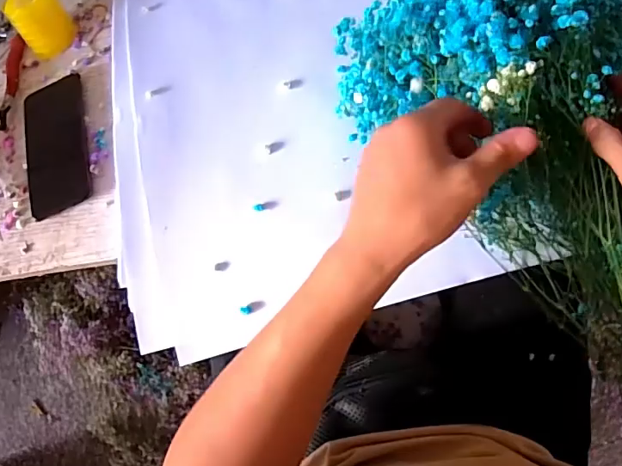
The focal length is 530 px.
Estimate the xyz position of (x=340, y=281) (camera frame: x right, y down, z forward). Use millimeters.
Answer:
(16, 27, 298)

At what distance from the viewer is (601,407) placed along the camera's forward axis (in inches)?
39.65

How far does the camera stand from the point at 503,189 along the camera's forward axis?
389 millimetres

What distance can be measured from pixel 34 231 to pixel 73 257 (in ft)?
0.21

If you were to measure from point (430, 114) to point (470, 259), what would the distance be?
0.20m

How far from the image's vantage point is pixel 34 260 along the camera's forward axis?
0.51 meters

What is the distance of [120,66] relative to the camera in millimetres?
543

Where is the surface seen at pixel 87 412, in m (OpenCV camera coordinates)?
(-0.521, 0.371, 1.079)

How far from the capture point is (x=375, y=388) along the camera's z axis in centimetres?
43.3

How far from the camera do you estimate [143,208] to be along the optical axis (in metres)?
0.49

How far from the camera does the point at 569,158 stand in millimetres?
383

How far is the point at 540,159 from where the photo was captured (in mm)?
395

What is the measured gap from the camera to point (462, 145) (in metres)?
0.36

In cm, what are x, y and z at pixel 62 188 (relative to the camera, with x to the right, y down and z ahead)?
(-26.5, -5.9, 52.2)
